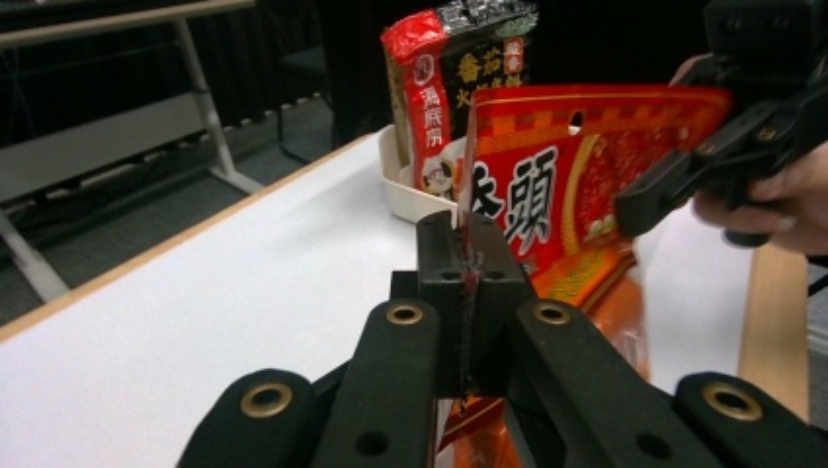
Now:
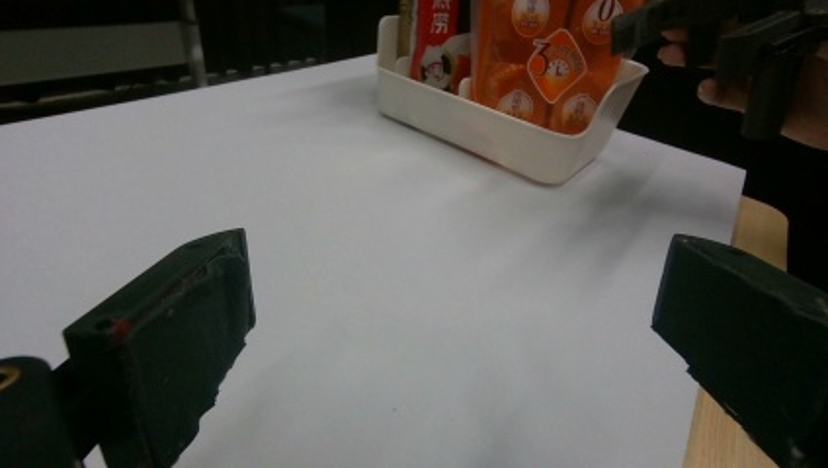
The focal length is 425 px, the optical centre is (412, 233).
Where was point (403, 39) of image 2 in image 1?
[403, 147]
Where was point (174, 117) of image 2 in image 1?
[211, 259]
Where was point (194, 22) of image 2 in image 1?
[206, 91]
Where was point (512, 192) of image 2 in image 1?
hidden
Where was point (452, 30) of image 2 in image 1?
[446, 139]
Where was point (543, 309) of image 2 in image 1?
hidden
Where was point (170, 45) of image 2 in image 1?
[187, 116]
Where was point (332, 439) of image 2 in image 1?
out of view
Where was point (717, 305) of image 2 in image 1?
on the gripper
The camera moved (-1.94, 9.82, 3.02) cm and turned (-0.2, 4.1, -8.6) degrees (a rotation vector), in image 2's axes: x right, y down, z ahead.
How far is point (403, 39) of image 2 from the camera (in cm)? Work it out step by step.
Match in image 1: (403, 147)
Lens distortion: small
Corrected for the turn = (403, 147) rotated by (0.2, -4.1, 8.6) degrees = (386, 143)
Parallax in y = 143 − 39 = 104 px
Pixels from centre = 143 − 233 = -90 px
Depth = (focal length × move down − pixels from centre × move ahead) ÷ parallax = (425 × 9.82 − (-90) × 3.02) ÷ 104 = (4173.5 − (-271.8)) ÷ 104 = 4445.3 ÷ 104 = 42.7 cm
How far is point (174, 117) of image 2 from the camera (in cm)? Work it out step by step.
Match in image 1: (211, 259)
Lens distortion: small
Corrected for the turn = (211, 259) rotated by (0.2, -4.1, 8.6) degrees = (171, 225)
Parallax in y = 225 − 117 = 108 px
Pixels from centre = 225 − 233 = -8 px
Depth = (focal length × move down − pixels from centre × move ahead) ÷ parallax = (425 × 9.82 − (-8) × 3.02) ÷ 108 = (4173.5 − (-24.16)) ÷ 108 = 4197.66 ÷ 108 = 38.9 cm
